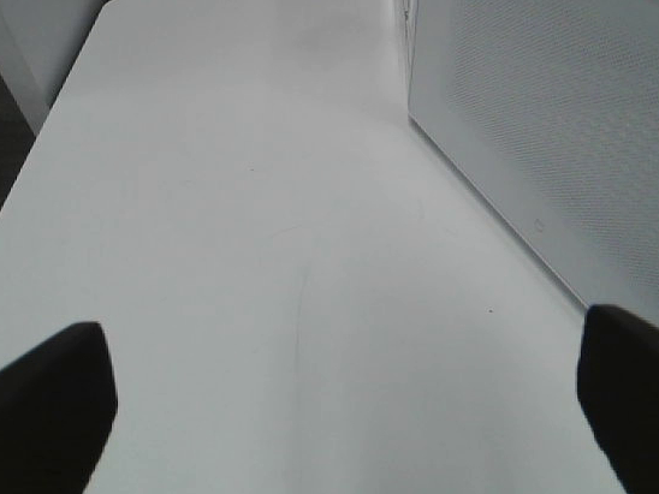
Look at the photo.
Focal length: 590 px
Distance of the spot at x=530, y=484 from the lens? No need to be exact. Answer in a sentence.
It's roughly 346 mm from the lens.
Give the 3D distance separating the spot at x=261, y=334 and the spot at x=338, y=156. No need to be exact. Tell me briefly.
Somewhere around 184 mm.
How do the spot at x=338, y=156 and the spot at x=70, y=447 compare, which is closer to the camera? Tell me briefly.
Looks like the spot at x=70, y=447.
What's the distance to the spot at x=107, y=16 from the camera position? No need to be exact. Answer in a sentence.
I'd say 668 mm.
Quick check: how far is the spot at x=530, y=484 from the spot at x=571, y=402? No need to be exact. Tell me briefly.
Looks like 61 mm.
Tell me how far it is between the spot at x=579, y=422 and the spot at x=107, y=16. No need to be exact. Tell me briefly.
About 620 mm apart.
